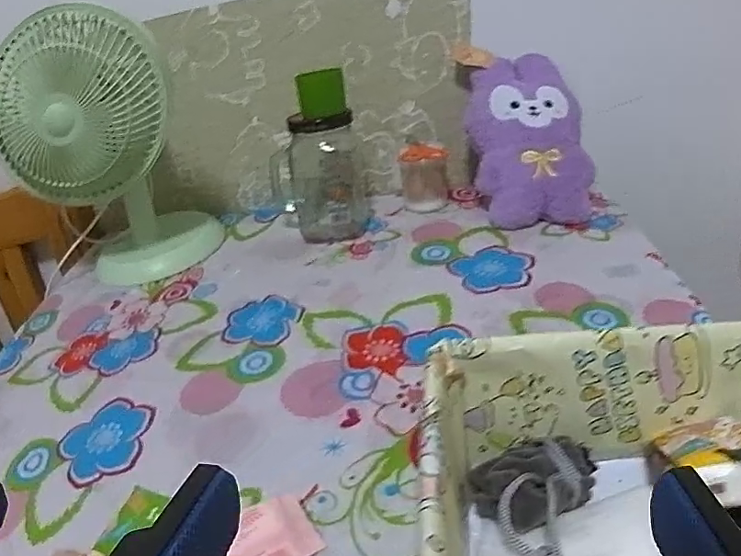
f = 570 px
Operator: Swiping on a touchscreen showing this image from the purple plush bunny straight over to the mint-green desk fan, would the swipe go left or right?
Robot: left
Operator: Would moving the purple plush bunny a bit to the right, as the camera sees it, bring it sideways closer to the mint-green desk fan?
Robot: no
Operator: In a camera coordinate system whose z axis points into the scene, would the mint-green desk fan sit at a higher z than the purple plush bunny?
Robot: no
